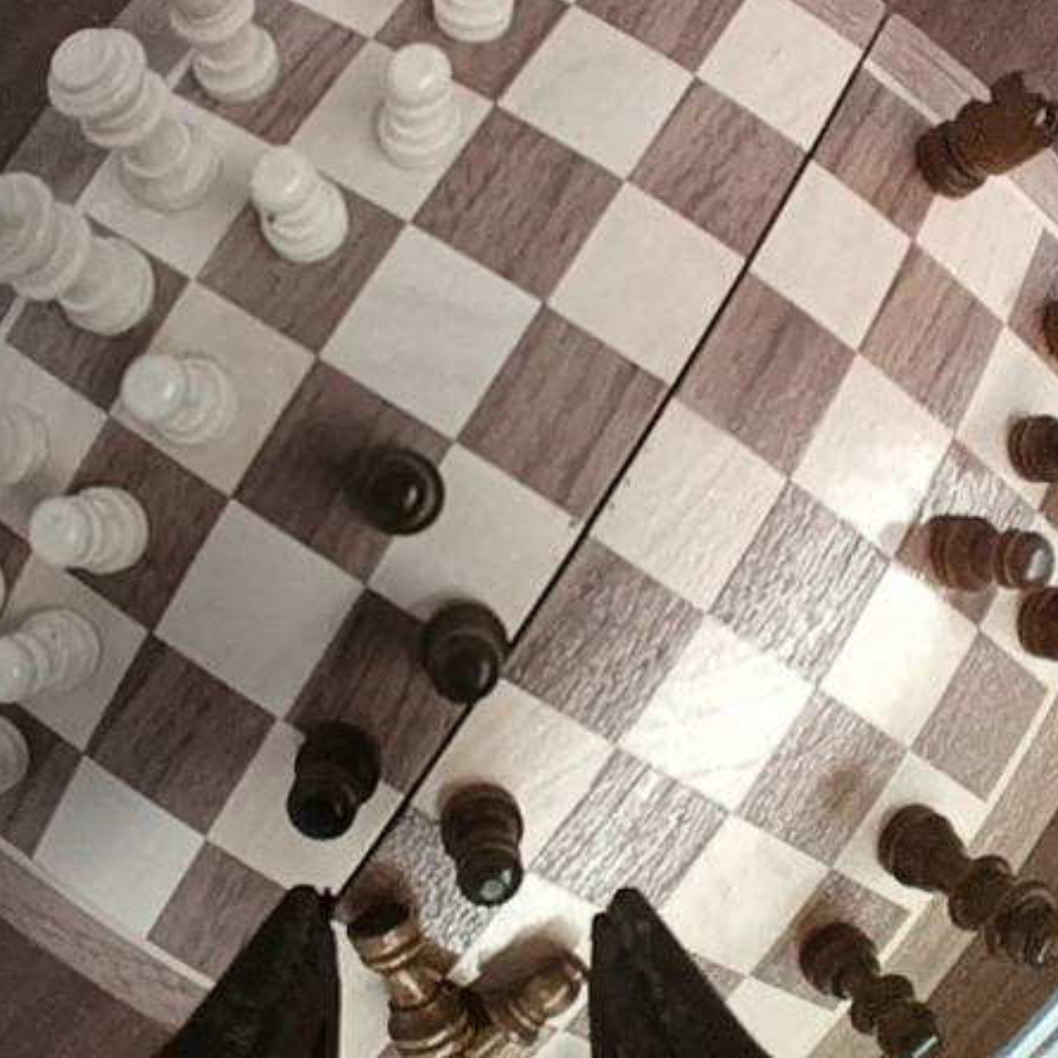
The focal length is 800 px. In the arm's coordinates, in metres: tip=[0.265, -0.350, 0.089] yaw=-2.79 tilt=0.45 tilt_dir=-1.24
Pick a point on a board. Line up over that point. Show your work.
Board: pixel (690, 381)
Going straight down, the gripper lands at: (463, 832)
Offset right in the image ≈ 0.043 m
Offset up in the image ≈ 0.078 m
Image right, in the arm's axes = (cos(yaw), sin(yaw)) = (cos(-2.79), sin(-2.79)) = (-0.939, -0.344)
Image up, in the arm's axes = (-sin(yaw), cos(yaw)) = (0.344, -0.939)
Move = offset right × image right + offset up × image up = 0.043 × (-0.939, -0.344) + 0.078 × (0.344, -0.939) = (-0.014, -0.088) m
Target = tip + move = (0.265, -0.350) + (-0.014, -0.088) = (0.251, -0.438) m
Length of the move = √((-0.014)² + (-0.088)²) = 0.089 m
Lined up before moving (within 0.02 m)? 0.089 ≥ 0.02, so no
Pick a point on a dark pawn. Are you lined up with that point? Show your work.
Dark pawn: pixel (840, 956)
Going straight down, the gripper lands at: (463, 832)
Offset right in the image ≈ 0.081 m
Offset up in the image ≈ -0.040 m
Image right, in the arm's axes = (cos(yaw), sin(yaw)) = (cos(-2.79), sin(-2.79)) = (-0.939, -0.344)
Image up, in the arm's axes = (-sin(yaw), cos(yaw)) = (0.344, -0.939)
Move = offset right × image right + offset up × image up = 0.081 × (-0.939, -0.344) + (-0.040) × (0.344, -0.939) = (-0.090, 0.010) m
Target = tip + move = (0.265, -0.350) + (-0.090, 0.010) = (0.175, -0.340) m
Length of the move = √((-0.090)² + 0.010²) = 0.091 m
Lined up (within 0.02 m)? 0.091 ≥ 0.02, so no
